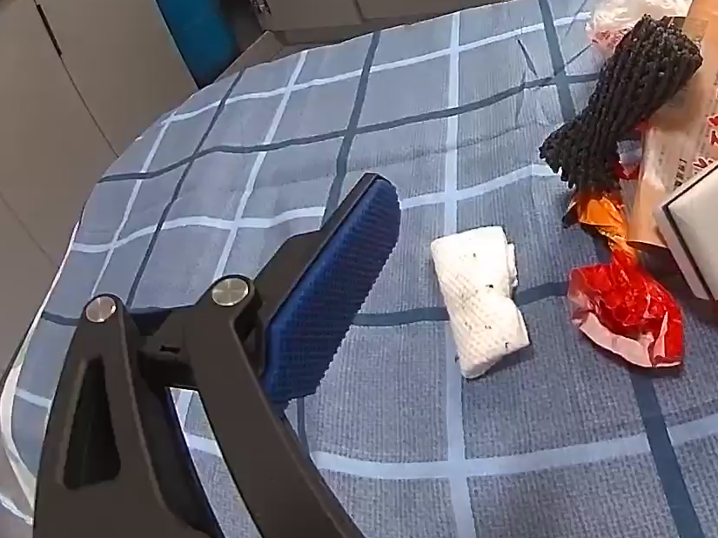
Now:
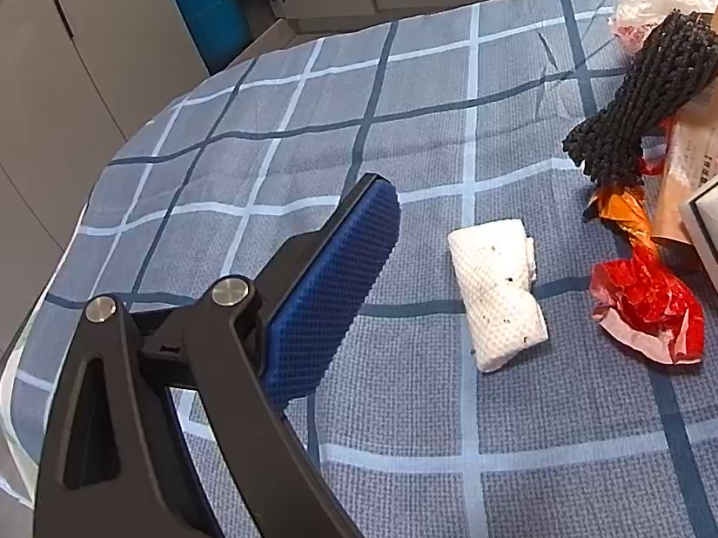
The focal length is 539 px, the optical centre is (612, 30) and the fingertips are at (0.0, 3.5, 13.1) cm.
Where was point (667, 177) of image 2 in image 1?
[642, 181]
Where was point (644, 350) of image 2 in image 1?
[624, 353]
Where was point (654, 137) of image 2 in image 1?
[630, 142]
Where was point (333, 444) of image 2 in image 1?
[323, 452]
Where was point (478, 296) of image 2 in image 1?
[460, 303]
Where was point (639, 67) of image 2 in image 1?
[611, 73]
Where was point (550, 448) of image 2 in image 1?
[535, 452]
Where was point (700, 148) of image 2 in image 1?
[674, 152]
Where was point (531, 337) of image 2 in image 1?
[512, 342]
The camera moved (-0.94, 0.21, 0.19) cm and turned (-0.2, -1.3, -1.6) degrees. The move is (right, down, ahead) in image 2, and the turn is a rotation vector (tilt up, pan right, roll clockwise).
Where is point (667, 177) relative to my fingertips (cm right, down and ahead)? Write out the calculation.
Match in image 1: (642, 181)
Lens distortion: too large to triangulate
Depth by eye: about 27.8 cm
Right of the camera: about 2.9 cm
Down from the camera: about 7.8 cm
From the fingertips = (right, down, depth) - fingertips = (2.9, 7.8, 27.8) - (0.0, 3.5, 13.1) = (2.9, 4.3, 14.7) cm
If I closed now, would that point be between the fingertips? no
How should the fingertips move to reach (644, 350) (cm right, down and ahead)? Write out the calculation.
Match in image 1: (624, 353)
Lens distortion: too large to triangulate
Depth by eye: about 23.4 cm
Right of the camera: about 1.6 cm
Down from the camera: about 15.9 cm
From the fingertips = (right, down, depth) - fingertips = (1.6, 15.9, 23.4) - (0.0, 3.5, 13.1) = (1.6, 12.4, 10.3) cm
If I closed now, would that point be between the fingertips? no
